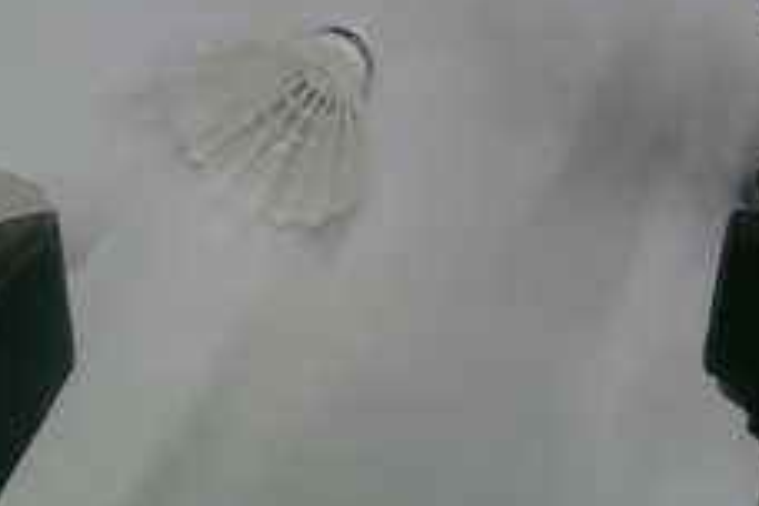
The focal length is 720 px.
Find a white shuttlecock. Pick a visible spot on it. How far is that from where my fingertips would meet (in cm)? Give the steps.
Where the fingertips would meet: pixel (383, 241), depth ≈ 11.2 cm
White shuttlecock: pixel (274, 104), depth ≈ 26.3 cm
Forward = object depth - fingertip depth = 26.3 - 11.2 = 15.1 cm
Right of the fingertips ≈ -2.5 cm
Down from the fingertips ≈ -4.1 cm
Straight-line distance = √(forward² + right² + down²) = √(15.1² + (-2.5)² + (-4.1)²) = 15.8 cm
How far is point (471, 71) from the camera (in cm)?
30.6
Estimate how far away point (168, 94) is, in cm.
25.0
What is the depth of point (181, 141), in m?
0.243
